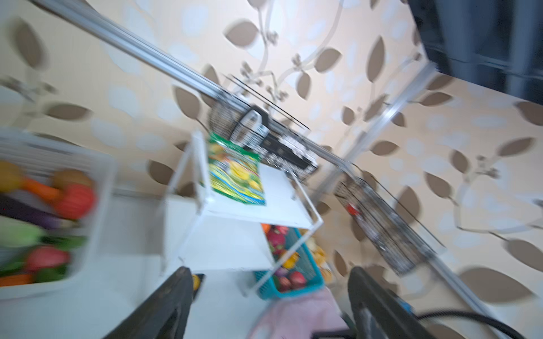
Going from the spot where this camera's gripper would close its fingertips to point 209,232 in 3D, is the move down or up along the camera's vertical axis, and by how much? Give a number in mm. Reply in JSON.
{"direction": "down", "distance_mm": 100}

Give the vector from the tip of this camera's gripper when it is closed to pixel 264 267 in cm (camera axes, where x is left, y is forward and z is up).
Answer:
(1.6, 41.6, -19.7)

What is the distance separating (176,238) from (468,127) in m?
1.004

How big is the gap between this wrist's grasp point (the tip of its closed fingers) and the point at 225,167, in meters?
0.284

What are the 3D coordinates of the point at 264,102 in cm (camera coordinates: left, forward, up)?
(2.2, 63.4, 20.9)

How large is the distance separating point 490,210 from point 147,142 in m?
1.087

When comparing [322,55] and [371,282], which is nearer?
[371,282]

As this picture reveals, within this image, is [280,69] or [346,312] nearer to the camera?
[280,69]

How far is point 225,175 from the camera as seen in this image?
0.353 meters

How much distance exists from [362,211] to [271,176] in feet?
1.703

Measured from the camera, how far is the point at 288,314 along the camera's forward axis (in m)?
0.637

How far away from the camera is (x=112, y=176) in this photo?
506 millimetres

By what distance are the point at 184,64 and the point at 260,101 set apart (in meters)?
0.240

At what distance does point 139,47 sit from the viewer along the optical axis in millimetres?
416

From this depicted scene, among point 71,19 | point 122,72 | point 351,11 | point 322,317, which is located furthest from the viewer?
point 322,317

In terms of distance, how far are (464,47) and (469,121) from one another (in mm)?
238

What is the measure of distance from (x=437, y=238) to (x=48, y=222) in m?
1.115

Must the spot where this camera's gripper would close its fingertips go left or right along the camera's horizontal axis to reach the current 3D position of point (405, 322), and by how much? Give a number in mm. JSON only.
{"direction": "right", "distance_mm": 44}

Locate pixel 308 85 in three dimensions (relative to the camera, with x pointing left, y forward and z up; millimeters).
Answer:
(-131, 661, 275)

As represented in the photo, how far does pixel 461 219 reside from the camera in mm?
645

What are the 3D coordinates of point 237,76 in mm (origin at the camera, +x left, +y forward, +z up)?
(99, 553, 253)

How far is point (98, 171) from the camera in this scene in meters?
0.532

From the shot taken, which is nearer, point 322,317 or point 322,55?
point 322,55

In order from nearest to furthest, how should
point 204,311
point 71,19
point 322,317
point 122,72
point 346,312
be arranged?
point 71,19 < point 122,72 < point 204,311 < point 322,317 < point 346,312

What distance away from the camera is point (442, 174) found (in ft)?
2.321

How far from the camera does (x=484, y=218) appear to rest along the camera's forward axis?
60.6 centimetres

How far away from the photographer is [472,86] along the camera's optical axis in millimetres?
699
